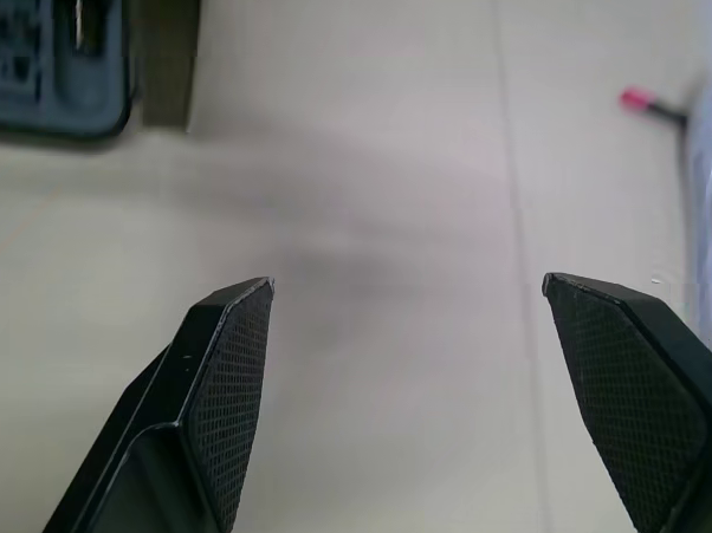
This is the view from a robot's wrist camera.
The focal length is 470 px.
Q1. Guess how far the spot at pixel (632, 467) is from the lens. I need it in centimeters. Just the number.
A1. 7.2

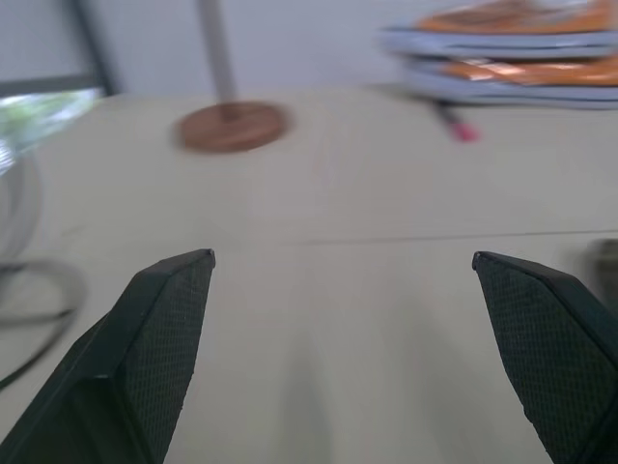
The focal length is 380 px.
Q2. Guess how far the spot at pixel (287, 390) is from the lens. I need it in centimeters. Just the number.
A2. 17.8

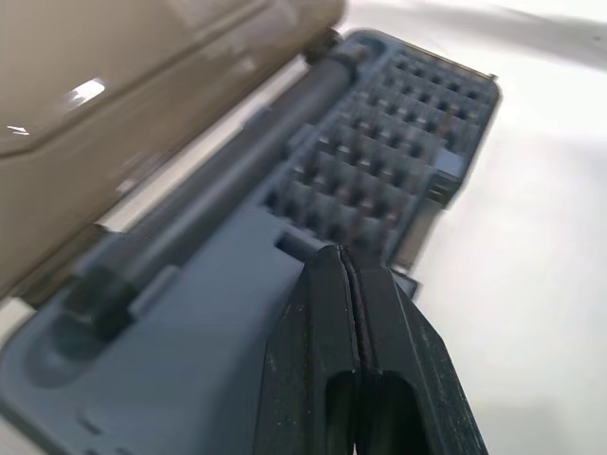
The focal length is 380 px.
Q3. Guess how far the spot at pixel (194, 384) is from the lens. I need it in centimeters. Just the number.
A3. 8.1

